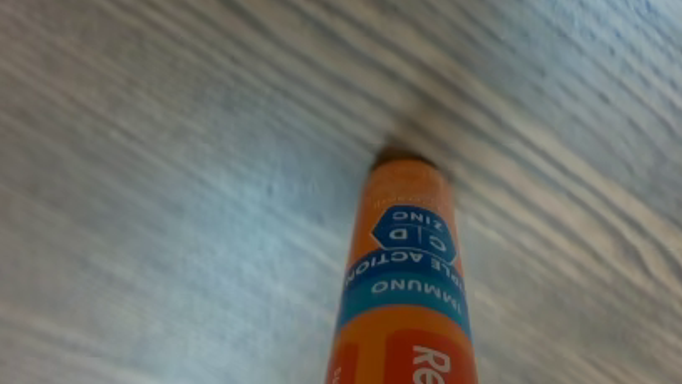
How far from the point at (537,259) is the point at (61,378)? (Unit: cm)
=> 19.2 centimetres
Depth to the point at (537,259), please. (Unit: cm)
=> 16.8 centimetres
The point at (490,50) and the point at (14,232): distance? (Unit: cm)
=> 16.4 centimetres
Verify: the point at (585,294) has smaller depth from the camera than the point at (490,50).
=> no
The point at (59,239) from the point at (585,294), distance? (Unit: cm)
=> 17.7 centimetres
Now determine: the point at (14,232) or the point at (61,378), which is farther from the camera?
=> the point at (61,378)
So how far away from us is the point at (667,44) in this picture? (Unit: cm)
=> 13.3 centimetres
